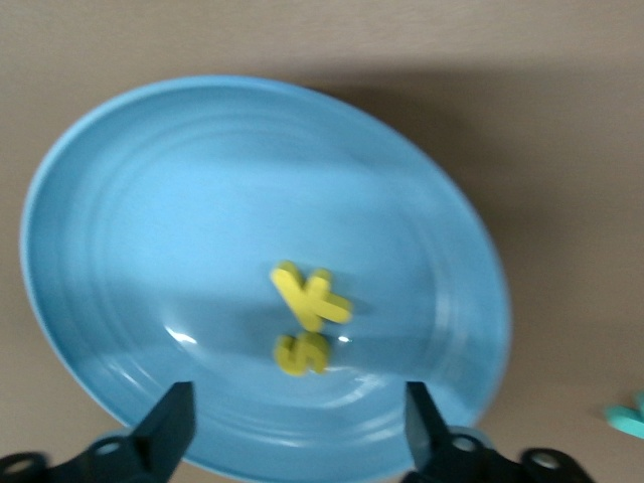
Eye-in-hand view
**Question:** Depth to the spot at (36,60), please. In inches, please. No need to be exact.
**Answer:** Roughly 6 inches.

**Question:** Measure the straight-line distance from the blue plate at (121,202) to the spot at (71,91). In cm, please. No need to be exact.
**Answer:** Roughly 5 centimeters.

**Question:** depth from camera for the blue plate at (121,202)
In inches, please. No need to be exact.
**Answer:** Roughly 6 inches.

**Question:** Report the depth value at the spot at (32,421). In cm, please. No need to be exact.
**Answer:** Roughly 26 centimeters.

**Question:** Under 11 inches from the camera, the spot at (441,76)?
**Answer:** Yes.

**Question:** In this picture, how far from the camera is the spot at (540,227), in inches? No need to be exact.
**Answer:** Roughly 6 inches.

